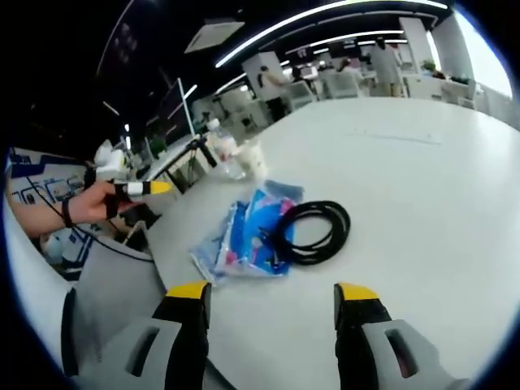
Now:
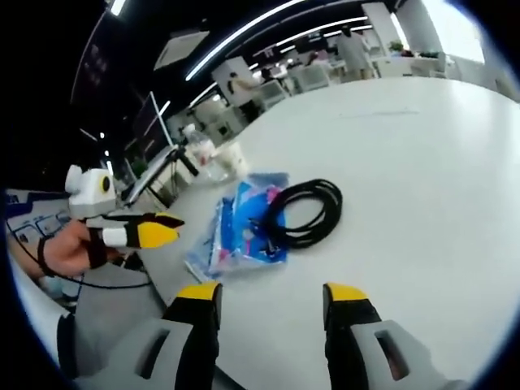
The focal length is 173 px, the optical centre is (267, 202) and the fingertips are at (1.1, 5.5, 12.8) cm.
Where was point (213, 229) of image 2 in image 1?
[224, 228]
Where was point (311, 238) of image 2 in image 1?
[315, 258]
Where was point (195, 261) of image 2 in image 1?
[202, 256]
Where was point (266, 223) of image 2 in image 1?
[275, 235]
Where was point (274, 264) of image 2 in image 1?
[277, 276]
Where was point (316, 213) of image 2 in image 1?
[323, 234]
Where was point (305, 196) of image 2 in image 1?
[316, 214]
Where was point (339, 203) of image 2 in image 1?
[346, 229]
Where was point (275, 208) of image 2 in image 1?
[286, 222]
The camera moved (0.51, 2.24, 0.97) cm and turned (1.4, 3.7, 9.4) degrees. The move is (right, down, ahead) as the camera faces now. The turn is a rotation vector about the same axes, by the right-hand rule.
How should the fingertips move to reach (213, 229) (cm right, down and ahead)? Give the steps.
Same point in image 1: (224, 228)
Lens distortion: small
Corrected for the turn = (224, 228) rotated by (-1.4, -3.7, -9.4) degrees = (217, 241)
Disparity in y = 241 − 229 = 12 px
Pixels from centre = 241 − 202 = 39 px
Depth = (focal length × move down − pixels from centre × move ahead) ÷ disparity = (173 × 2.24 − 39 × 0.97) ÷ 12 = (387.52 − 37.83) ÷ 12 = 349.69 ÷ 12 = 29.1 cm
Right of the camera ≈ -9.6 cm
Down from the camera ≈ 4.8 cm
Offset = (right, down, depth) − fingertips = (-9.6, 4.8, 29.1) − (1.1, 5.5, 12.8) = (-10.7, -0.7, 16.3) cm
Between the fingers? no
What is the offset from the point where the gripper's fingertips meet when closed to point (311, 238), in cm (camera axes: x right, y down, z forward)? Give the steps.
Same point in image 1: (315, 258)
Lens distortion: too large to triangulate
Depth ≈ 18.6 cm
Right of the camera ≈ 4.9 cm
Down from the camera ≈ 4.1 cm
Offset = (right, down, depth) − fingertips = (4.9, 4.1, 18.6) − (1.1, 5.5, 12.8) = (3.8, -1.4, 5.8) cm
Between the fingers? no
